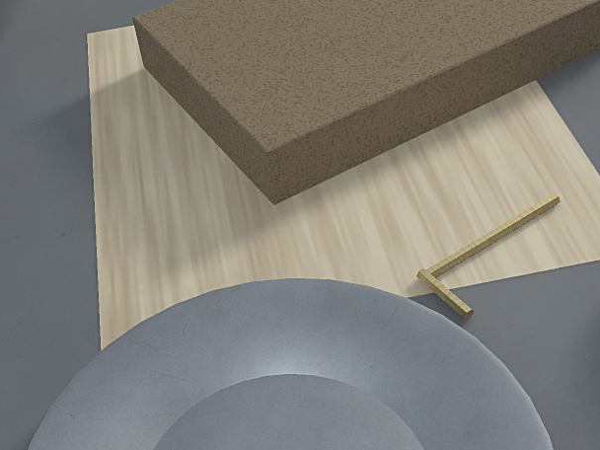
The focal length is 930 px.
### Tell me how far into the scene the box located at (377, 43) sits, measured from the camera. Reply in plain English.
The box located at (377, 43) sits about 0.487 metres away.

### Out of the hex key located at (474, 249) and point (444, 1), which one is the farther away? Reply in plain English.
point (444, 1)

### what is distance of point (342, 113) to the camera
Reply in plain English.
Depth: 0.446 metres.

### What's the distance from my viewpoint to point (366, 64)? Reply in plain English.
Maybe 0.474 metres.

### What's the depth to point (287, 346)? Reply in plain English.
Its depth is about 0.380 metres.

### Which of the two, point (374, 3) or point (369, 373), is further from the camera? Reply in plain English.
Point (374, 3) is the more distant one.

### Compute the depth of point (404, 115) in camera coordinates. Reply in plain English.
It's about 0.468 metres away.

